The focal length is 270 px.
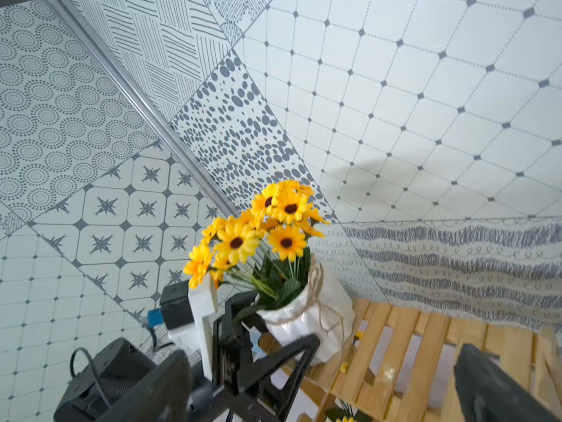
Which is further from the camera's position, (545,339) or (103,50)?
(103,50)

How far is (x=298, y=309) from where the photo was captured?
0.275 meters

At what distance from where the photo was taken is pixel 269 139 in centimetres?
51.2

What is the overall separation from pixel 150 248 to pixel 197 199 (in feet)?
0.528

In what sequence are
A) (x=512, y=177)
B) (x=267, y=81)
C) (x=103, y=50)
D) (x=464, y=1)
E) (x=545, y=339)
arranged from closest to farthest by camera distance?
1. (x=545, y=339)
2. (x=464, y=1)
3. (x=512, y=177)
4. (x=267, y=81)
5. (x=103, y=50)

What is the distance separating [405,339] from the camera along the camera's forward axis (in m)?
0.254

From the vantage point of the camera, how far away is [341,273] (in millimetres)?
676

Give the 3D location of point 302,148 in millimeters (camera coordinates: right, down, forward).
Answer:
(40, -100, 466)

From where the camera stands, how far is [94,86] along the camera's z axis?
0.685 metres

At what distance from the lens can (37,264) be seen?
24.67 inches

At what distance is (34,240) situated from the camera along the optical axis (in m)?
0.626

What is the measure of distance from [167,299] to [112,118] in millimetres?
590

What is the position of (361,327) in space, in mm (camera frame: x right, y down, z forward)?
(97, 127, 313)

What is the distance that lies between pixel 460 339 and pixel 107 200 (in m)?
0.732

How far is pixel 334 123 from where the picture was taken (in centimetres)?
38.5

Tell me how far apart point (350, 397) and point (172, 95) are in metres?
0.635

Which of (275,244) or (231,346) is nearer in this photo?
(275,244)

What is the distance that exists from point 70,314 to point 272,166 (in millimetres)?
518

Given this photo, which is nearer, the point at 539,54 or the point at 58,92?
the point at 539,54

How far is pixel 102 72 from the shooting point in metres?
0.692

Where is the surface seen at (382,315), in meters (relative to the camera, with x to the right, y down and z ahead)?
(0.114, 0.107, 0.291)

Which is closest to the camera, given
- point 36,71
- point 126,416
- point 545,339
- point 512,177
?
point 126,416

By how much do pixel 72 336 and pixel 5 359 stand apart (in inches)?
3.73
